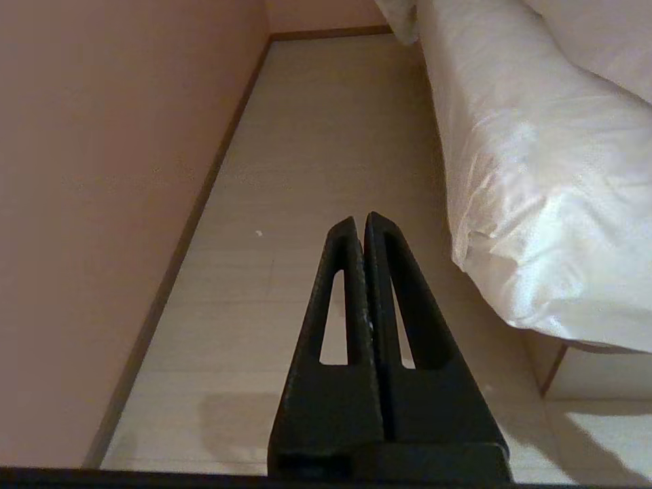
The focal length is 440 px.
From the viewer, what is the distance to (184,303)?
1.079m

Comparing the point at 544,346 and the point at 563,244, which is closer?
the point at 563,244

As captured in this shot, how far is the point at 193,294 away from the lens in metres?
1.094

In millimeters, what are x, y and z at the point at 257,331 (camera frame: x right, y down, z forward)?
(-153, 199, 1001)

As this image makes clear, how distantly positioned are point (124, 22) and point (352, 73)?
1.122 m

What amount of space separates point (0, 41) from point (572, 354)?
1.006 m

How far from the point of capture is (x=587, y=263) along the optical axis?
54.3cm

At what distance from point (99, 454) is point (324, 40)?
1.971m

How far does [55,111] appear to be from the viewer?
2.395ft

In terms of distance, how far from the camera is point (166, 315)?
105.7cm

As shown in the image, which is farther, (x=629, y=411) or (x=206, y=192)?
(x=206, y=192)

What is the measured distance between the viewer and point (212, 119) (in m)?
1.414

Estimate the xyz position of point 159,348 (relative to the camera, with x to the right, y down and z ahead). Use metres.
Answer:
(-0.376, 0.236, 0.994)

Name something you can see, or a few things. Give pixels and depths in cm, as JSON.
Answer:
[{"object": "hanging duvet", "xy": [567, 203], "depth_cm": 51.5}]

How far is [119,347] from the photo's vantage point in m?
0.899

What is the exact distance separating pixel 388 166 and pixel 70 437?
1078mm

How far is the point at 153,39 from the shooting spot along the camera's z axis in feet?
3.472

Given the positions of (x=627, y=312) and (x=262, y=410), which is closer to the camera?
(x=627, y=312)
